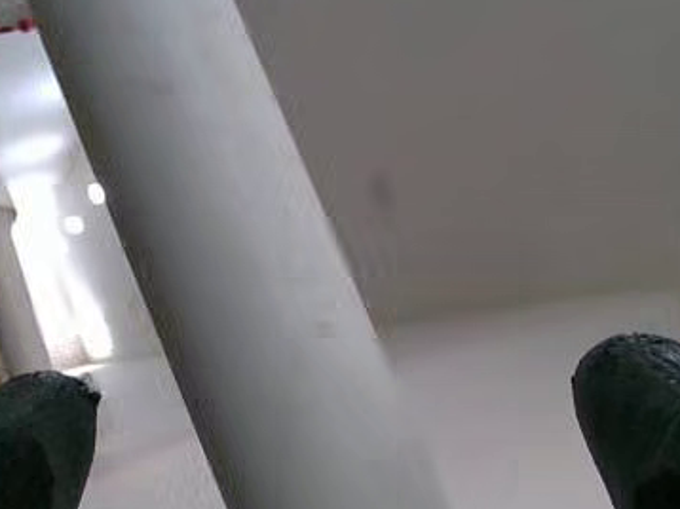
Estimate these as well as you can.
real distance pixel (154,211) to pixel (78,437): 1 inch
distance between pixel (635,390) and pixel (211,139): 2 inches
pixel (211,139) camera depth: 4 inches
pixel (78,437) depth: 4 inches
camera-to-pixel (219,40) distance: 4 inches
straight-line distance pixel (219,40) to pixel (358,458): 2 inches
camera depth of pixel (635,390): 4 inches
